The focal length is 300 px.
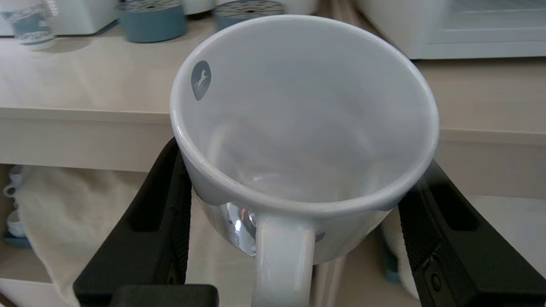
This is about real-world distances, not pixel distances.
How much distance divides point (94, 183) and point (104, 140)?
36.8 cm

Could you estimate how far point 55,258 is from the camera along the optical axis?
0.690 m

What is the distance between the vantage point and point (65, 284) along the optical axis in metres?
0.682

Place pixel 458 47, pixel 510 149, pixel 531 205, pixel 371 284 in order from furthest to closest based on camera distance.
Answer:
pixel 371 284
pixel 531 205
pixel 458 47
pixel 510 149

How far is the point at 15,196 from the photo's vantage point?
0.708m

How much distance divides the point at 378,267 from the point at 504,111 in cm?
49.4

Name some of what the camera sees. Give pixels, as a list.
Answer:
- cup (303, 103)

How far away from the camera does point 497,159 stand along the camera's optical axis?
331mm

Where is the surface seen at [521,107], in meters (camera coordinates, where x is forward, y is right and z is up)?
(0.340, 0.274, 0.051)

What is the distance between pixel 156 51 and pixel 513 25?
509mm

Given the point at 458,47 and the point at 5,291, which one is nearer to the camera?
the point at 458,47

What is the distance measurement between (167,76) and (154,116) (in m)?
0.096

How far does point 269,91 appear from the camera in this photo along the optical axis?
0.131 meters

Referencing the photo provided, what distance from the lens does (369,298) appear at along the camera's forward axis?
66.4cm

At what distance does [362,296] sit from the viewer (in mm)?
667

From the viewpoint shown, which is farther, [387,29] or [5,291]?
[5,291]

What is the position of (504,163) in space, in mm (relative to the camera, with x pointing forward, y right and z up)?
(334, 251, -11)

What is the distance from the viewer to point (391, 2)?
0.454 m
